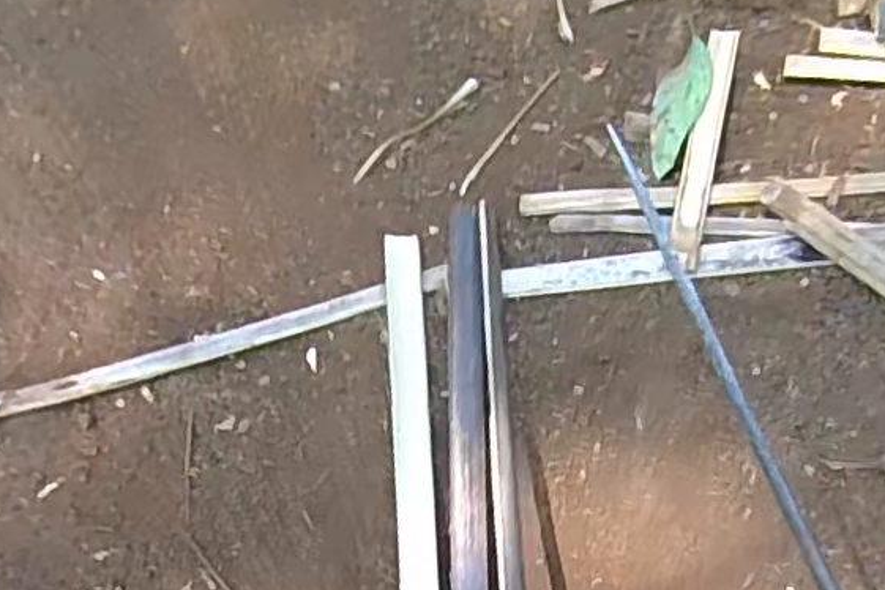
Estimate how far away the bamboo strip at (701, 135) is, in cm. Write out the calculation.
Edge pixels: (731, 30), (683, 265)
True size ≈ 21.3 cm
Size in the image = √((731 - 683)² + (265 - 30)²) = 240 px
Focal length ≈ 900 px
Distance from the camera = focal length · true size / size in the image = 900 · 21.3 / 240 = 79.9 cm
